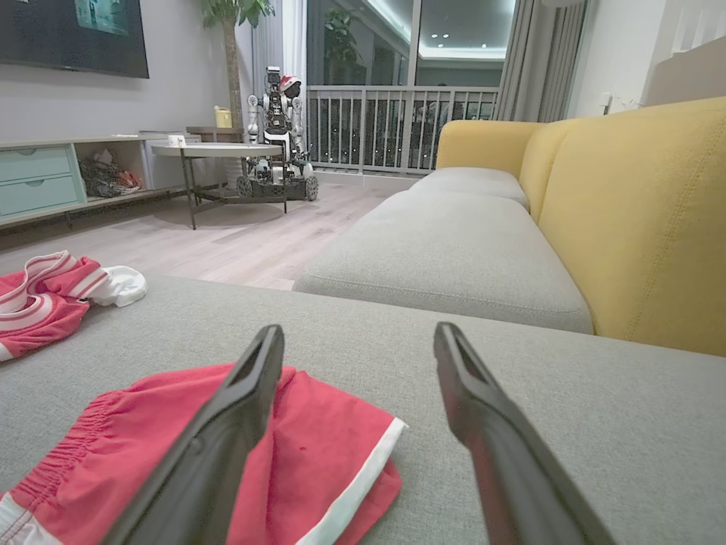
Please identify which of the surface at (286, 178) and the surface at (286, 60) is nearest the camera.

surface at (286, 178)

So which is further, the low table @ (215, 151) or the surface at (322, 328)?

low table @ (215, 151)

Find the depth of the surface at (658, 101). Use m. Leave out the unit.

1.45

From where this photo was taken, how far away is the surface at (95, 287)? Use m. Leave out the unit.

0.45

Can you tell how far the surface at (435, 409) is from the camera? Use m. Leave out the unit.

0.31

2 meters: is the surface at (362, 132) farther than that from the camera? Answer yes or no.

Yes

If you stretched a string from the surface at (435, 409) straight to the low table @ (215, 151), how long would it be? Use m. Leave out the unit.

2.24

